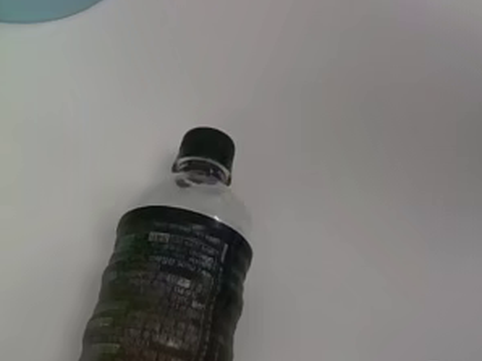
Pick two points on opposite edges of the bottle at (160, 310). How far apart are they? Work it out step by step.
Real size ≈ 6.4 cm
Edge pixels: (99, 292), (235, 333)
Apparent size = sqrt((235 - 99)^2 + (333 - 292)^2) = 142 px
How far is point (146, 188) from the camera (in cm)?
36.9
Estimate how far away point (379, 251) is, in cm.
35.3
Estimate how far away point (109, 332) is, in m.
0.27
